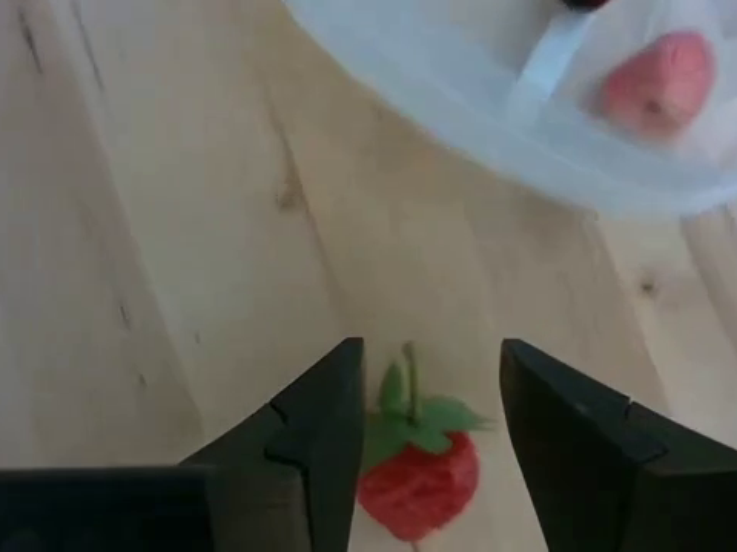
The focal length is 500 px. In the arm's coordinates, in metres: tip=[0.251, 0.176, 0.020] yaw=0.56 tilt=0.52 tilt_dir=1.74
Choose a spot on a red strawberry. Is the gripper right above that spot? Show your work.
Red strawberry: pixel (421, 471)
Spot straight below the gripper: (405, 352)
Offset right in the picture ≈ -0.001 m
Offset up in the picture ≈ -0.029 m
Picture right, in the arm's axes = (cos(yaw), sin(yaw)) = (cos(0.56), sin(0.56)) = (0.847, 0.531)
Picture up, in the arm's axes = (-sin(yaw), cos(yaw)) = (-0.531, 0.847)
Move = offset right × picture right + offset up × picture up = -0.001 × (0.847, 0.531) + (-0.029) × (-0.531, 0.847) = (0.015, -0.025) m
New position = tip + move = (0.251, 0.176) + (0.015, -0.025) = (0.266, 0.151) m
Distance to move = √(0.015² + (-0.025)²) = 0.029 m
Lined up (within 0.02 m)? 0.029 ≥ 0.02, so no
